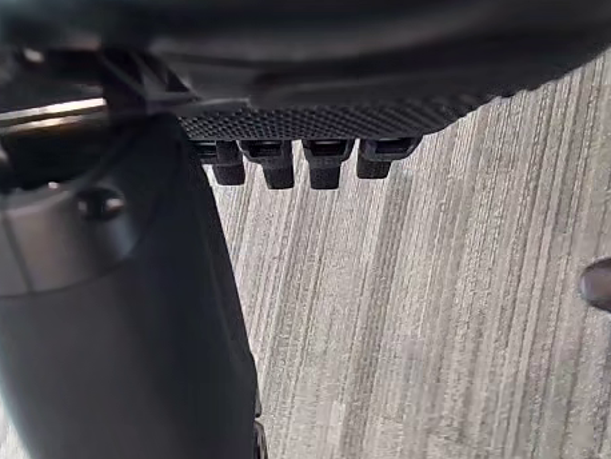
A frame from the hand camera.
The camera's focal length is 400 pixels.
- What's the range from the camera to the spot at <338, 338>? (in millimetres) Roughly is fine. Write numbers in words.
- six hundred thirty millimetres
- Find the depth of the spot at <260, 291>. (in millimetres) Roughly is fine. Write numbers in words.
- six hundred eighty-seven millimetres
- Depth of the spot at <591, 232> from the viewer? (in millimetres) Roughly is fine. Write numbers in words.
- five hundred forty-two millimetres
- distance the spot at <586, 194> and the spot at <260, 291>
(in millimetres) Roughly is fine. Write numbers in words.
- four hundred ninety millimetres
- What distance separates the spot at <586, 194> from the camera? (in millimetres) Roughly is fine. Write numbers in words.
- five hundred fifty millimetres
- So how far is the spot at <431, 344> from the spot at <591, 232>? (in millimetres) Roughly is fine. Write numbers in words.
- two hundred fifty-two millimetres
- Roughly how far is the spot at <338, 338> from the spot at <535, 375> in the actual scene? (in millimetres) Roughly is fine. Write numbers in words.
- two hundred sixty-five millimetres
